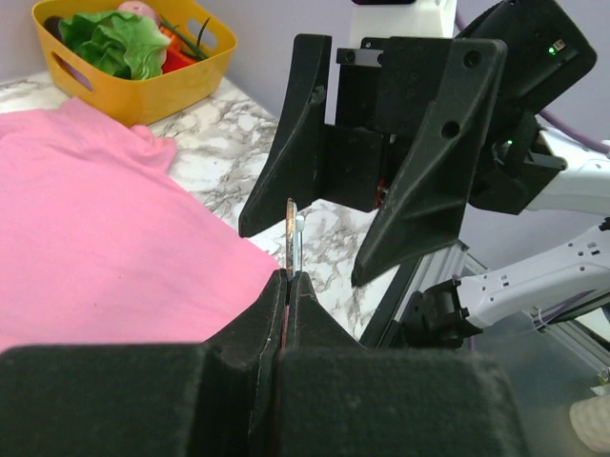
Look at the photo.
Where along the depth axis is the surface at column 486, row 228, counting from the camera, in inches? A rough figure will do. I'd estimate 32 inches.
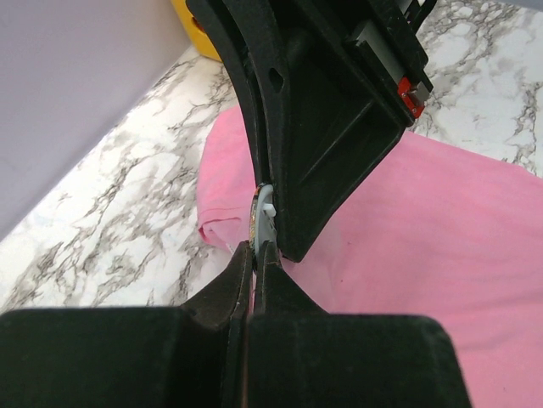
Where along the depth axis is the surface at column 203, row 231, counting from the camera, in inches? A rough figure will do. I'd estimate 16 inches.
